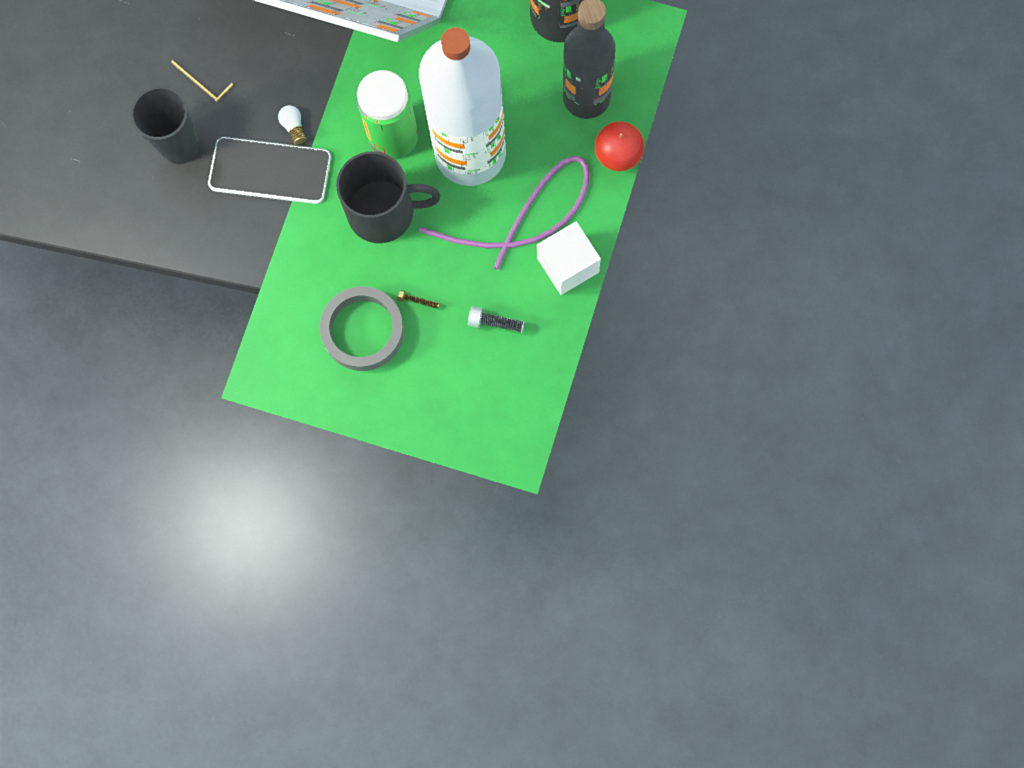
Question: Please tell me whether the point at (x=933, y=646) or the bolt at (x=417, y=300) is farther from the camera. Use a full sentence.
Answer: When the point at (x=933, y=646) and the bolt at (x=417, y=300) are compared by camera distance, the farther is the point at (x=933, y=646).

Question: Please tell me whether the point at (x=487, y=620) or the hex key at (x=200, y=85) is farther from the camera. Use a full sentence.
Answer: When the point at (x=487, y=620) and the hex key at (x=200, y=85) are compared by camera distance, the farther is the point at (x=487, y=620).

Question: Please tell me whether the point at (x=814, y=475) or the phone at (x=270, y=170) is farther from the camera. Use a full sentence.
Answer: When the point at (x=814, y=475) and the phone at (x=270, y=170) are compared by camera distance, the farther is the point at (x=814, y=475).

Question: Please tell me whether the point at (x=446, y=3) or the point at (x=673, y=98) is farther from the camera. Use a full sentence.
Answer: When the point at (x=446, y=3) and the point at (x=673, y=98) are compared by camera distance, the farther is the point at (x=673, y=98).

